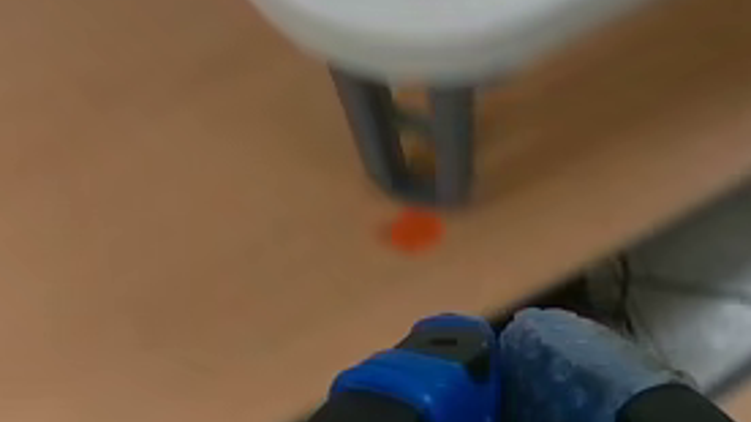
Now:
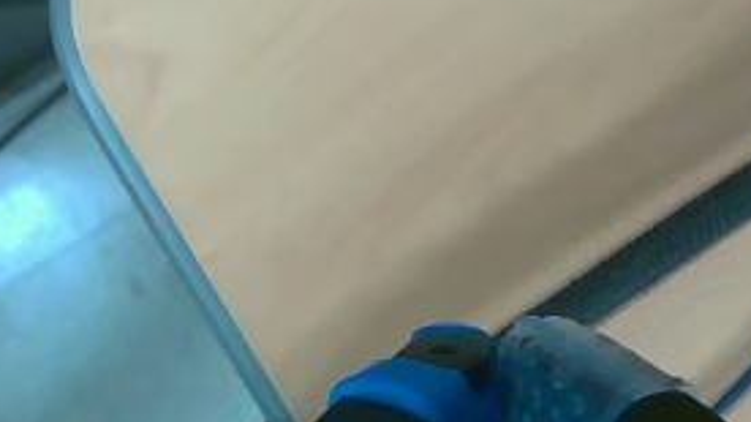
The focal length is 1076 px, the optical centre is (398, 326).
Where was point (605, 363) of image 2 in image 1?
on the gripper
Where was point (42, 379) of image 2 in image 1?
out of view
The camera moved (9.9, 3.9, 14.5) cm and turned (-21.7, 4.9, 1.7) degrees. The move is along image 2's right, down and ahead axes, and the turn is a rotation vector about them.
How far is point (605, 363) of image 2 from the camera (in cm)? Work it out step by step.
In image 1: it moves with the camera, so can't triangulate
Depth by eye ≈ 11.3 cm
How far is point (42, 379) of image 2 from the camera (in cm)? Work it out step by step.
In image 1: out of view, so can't triangulate
Depth by eye ≈ 114.5 cm
